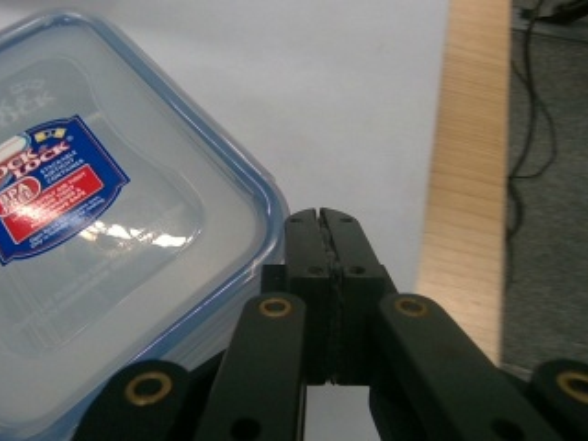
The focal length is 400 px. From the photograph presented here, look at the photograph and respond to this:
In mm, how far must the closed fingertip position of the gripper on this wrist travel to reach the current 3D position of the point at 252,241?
36

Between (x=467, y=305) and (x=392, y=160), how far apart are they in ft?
0.22

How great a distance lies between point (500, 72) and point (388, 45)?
6.8cm

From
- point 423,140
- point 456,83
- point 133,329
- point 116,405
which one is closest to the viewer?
point 116,405

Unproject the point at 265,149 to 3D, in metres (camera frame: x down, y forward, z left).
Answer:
(-0.031, 0.174, 0.013)

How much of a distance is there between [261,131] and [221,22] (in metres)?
0.07

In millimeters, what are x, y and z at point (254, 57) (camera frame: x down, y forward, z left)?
(-80, 195, 20)

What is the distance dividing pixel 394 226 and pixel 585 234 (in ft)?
3.20

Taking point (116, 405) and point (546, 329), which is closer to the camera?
point (116, 405)

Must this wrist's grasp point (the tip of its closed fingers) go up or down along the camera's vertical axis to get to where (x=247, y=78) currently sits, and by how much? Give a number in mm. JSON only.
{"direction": "up", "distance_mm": 74}

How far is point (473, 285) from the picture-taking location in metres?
0.17

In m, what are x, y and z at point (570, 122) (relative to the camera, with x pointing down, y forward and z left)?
(-0.252, 1.035, -0.708)

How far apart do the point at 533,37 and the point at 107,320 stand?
1382 millimetres

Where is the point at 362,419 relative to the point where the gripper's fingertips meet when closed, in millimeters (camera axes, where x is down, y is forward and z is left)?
(62, 25, -18)

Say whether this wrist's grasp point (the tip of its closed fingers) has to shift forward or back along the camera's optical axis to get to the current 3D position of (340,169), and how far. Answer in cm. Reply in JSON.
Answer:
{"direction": "forward", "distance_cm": 5.8}

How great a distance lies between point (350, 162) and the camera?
0.17 m

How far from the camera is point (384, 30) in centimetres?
20.5

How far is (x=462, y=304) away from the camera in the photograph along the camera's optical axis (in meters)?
0.17

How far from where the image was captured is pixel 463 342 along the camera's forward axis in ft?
0.20

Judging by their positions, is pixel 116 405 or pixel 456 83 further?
pixel 456 83

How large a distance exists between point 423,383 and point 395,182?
0.401ft

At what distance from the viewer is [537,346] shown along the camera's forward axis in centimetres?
81.4

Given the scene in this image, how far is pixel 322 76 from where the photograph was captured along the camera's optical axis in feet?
0.63

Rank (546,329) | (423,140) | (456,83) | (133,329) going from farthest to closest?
(546,329) → (456,83) → (423,140) → (133,329)

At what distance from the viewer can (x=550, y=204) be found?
93.9cm

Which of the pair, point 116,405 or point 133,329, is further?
point 133,329

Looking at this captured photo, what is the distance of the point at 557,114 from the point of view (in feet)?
3.42
